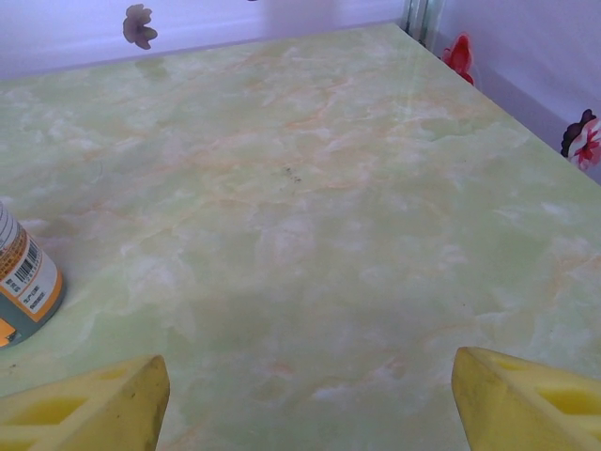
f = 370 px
Q1. From the camera, how far is the spot at (369, 82) in centimeters?
A1. Close to 32.9 cm.

Q2. Which sits in front relative to the camera, the spot at (417, 110) or the spot at (374, 217)?
A2. The spot at (374, 217), by the look of it.

Q3. Order the spot at (328, 125) and the spot at (483, 355) by distance to the camera: which is closest?
A3. Should be the spot at (483, 355).

Q4. If I'm looking through this camera, how far away is the spot at (148, 413) in centimeters?
A4. Maybe 8.4 cm.

